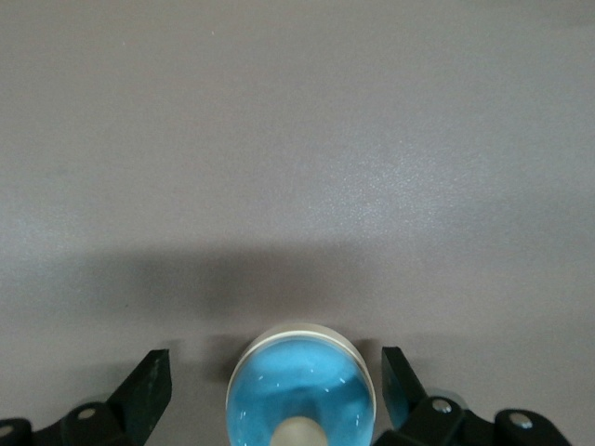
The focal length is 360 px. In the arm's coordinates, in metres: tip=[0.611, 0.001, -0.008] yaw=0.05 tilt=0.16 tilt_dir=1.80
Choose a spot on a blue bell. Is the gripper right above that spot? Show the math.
Blue bell: at (300, 385)
Spot straight below the gripper: (275, 355)
Error right in the picture ≈ 0.012 m
Error up in the picture ≈ 0.000 m
Picture right, in the arm's axes = (cos(yaw), sin(yaw)) = (cos(0.05), sin(0.05)) = (0.999, 0.050)
Picture up, in the arm's axes = (-sin(yaw), cos(yaw)) = (-0.050, 0.999)
Move = error right × picture right + error up × picture up = 0.012 × (0.999, 0.050) + 0.000 × (-0.050, 0.999) = (0.012, 0.001) m
Goal = tip + move = (0.611, 0.001) + (0.012, 0.001) = (0.623, 0.002) m
Length of the move = √(0.012² + 0.001²) = 0.012 m
Lined up (within 0.02 m)? 0.012 < 0.02, so yes
